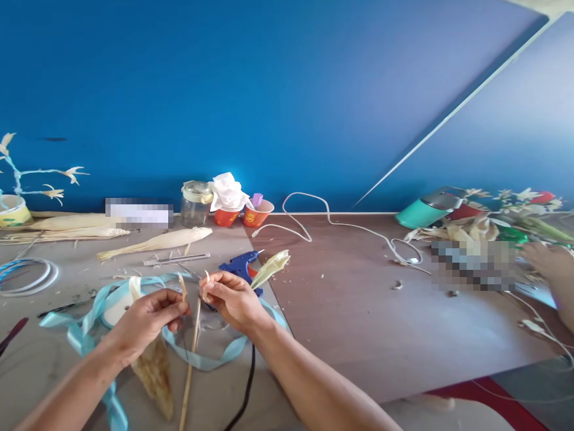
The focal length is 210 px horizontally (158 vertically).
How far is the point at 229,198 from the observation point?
1.503 ft

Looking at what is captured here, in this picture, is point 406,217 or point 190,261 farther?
point 406,217

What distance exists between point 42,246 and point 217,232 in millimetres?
381

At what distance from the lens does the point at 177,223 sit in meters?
0.50

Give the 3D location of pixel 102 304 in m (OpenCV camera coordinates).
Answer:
(-0.282, 0.191, 0.264)

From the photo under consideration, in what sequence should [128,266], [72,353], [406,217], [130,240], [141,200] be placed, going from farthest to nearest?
[406,217] → [141,200] → [130,240] → [128,266] → [72,353]

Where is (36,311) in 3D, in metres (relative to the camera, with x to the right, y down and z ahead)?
(-0.377, 0.202, 0.226)

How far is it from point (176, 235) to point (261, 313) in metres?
0.27

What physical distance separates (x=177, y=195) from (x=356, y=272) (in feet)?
1.64

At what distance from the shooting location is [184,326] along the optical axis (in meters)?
0.31

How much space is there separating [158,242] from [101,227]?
0.484 ft

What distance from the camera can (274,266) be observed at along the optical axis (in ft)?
1.52

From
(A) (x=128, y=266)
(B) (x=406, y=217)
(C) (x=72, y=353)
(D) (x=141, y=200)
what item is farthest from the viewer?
(B) (x=406, y=217)

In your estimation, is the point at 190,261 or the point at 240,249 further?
the point at 240,249

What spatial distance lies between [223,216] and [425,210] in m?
0.63

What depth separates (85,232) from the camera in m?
0.35

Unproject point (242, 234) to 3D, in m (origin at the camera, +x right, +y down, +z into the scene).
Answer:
(-0.115, 0.066, 0.540)

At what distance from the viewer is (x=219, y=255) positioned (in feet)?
1.49

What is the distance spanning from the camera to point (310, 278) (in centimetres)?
50.1

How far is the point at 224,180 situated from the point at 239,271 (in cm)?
25.7

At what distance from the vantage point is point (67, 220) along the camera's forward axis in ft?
1.11

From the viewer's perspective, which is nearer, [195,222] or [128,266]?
[128,266]

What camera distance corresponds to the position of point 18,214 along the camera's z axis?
0.921 feet
